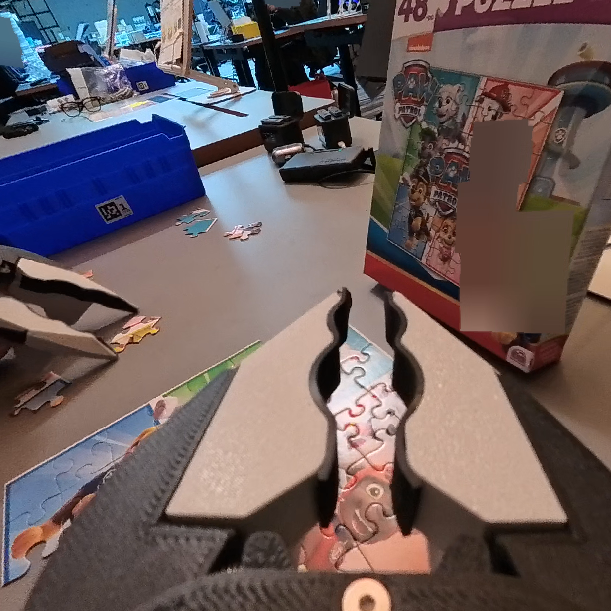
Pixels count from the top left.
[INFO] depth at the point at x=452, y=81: 25.0 cm
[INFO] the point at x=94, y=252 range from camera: 61.7 cm
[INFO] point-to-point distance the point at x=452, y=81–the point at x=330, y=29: 304.1 cm
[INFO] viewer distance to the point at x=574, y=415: 21.3 cm
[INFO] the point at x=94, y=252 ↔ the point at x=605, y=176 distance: 61.4 cm
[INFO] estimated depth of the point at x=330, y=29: 278.0 cm
